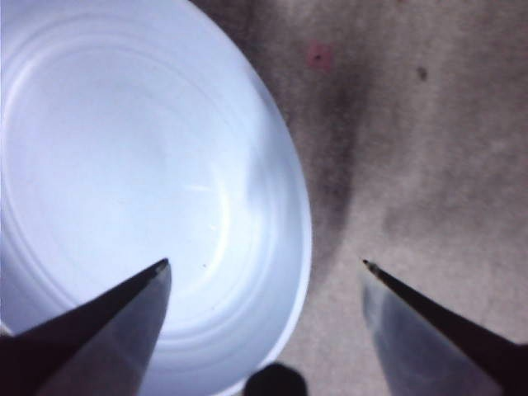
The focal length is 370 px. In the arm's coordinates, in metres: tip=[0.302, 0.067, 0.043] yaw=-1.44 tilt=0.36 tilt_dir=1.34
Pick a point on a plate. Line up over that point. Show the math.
Plate: pixel (149, 152)
Spot straight below the gripper: (292, 240)
Gap right in the image: about -0.071 m
Gap up in the image: about 0.034 m
Image right, in the arm's axes = (cos(yaw), sin(yaw)) = (cos(-1.44), sin(-1.44)) = (0.130, -0.991)
Image up, in the arm's axes = (-sin(yaw), cos(yaw)) = (0.991, 0.130)
Move = gap right * image right + gap up * image up = -0.071 * (0.130, -0.991) + 0.034 * (0.991, 0.130) = (0.024, 0.075) m
Target = tip + move = (0.302, 0.067) + (0.024, 0.075) = (0.326, 0.142) m
Length of the move = sqrt(0.024^2 + 0.075^2) = 0.079 m
Lined up to begin with (within 0.02 m)? 0.079 >= 0.02, so no
